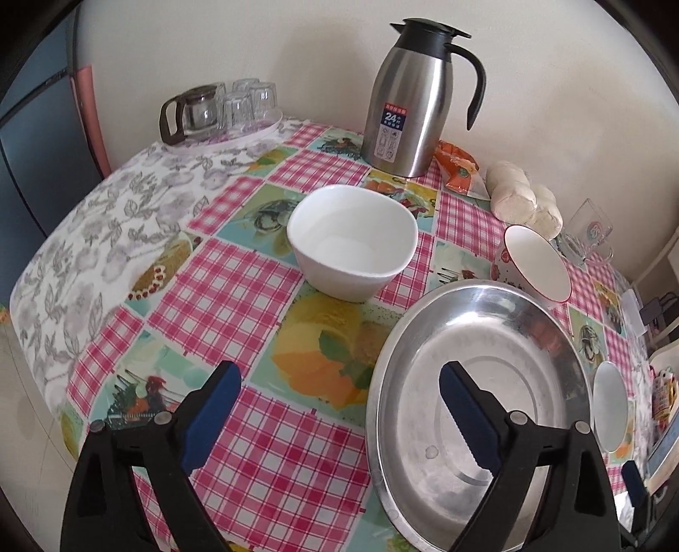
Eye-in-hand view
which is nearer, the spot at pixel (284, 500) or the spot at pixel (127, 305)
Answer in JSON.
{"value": "spot at pixel (284, 500)"}
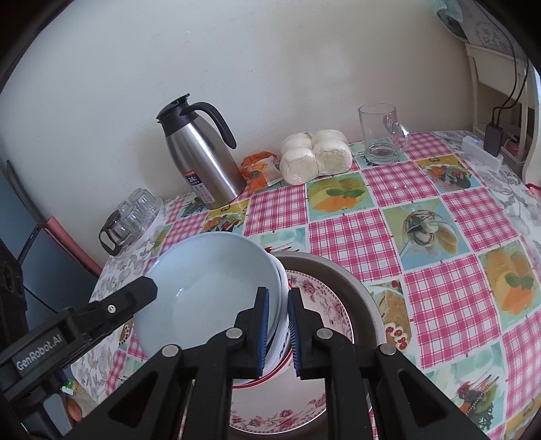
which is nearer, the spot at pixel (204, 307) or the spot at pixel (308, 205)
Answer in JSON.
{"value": "spot at pixel (204, 307)"}
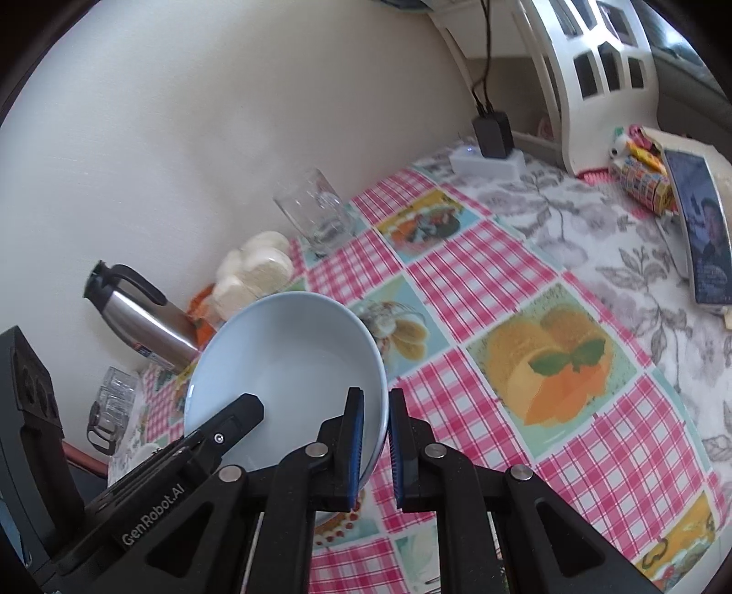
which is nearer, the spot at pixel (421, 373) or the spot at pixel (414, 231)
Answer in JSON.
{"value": "spot at pixel (421, 373)"}
